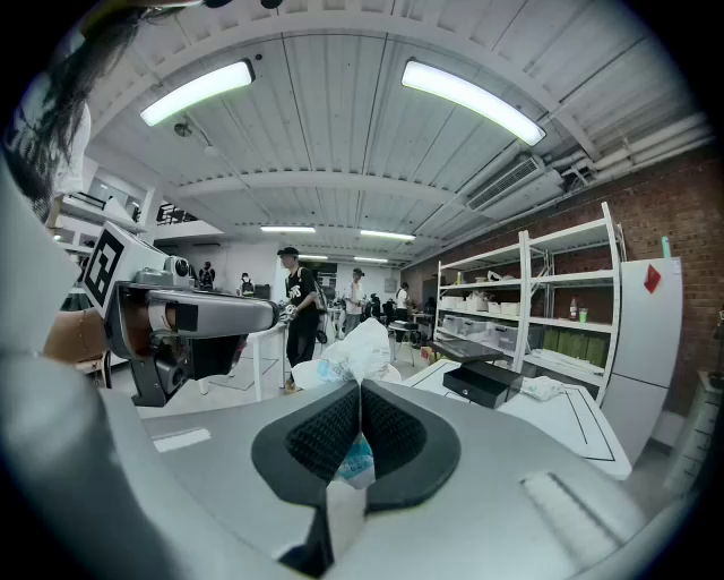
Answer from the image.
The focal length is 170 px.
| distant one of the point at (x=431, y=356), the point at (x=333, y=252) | The point at (x=333, y=252) |
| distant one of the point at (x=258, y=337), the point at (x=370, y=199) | The point at (x=370, y=199) |
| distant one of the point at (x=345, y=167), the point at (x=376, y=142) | The point at (x=345, y=167) |
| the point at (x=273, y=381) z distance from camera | 1.86 m |
